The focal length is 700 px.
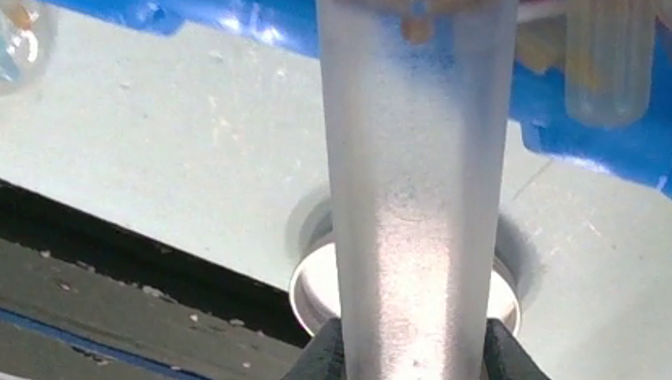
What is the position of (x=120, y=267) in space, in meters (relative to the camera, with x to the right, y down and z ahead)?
(-0.087, 0.032, 0.293)

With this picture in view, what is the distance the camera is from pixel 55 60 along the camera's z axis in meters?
0.219

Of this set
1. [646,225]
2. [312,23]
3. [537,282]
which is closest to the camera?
[312,23]

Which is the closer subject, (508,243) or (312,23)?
(312,23)

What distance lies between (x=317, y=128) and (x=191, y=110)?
3.9 centimetres

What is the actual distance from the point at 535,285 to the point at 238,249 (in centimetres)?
11.1

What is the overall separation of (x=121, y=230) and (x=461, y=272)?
0.207m

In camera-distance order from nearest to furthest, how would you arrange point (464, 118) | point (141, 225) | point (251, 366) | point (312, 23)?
point (464, 118) → point (312, 23) → point (141, 225) → point (251, 366)

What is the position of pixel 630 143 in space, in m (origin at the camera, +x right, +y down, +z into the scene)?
(0.054, -0.009, 0.122)

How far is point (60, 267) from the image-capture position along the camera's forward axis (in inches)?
11.64

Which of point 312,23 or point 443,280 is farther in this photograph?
point 312,23

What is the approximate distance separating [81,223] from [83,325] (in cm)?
6.5

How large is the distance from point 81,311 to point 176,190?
0.104 m

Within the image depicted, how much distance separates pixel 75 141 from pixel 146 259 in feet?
0.217

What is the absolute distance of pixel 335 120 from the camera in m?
0.092

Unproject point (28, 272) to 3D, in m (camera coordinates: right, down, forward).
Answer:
(-0.127, 0.035, 0.303)

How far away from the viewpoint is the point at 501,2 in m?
0.080

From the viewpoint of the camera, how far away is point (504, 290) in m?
0.243

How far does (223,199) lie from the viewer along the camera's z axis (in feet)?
0.814

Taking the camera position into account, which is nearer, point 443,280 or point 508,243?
point 443,280

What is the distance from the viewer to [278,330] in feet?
0.992

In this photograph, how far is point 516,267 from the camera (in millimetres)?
242

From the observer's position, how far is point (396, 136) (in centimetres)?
9.0
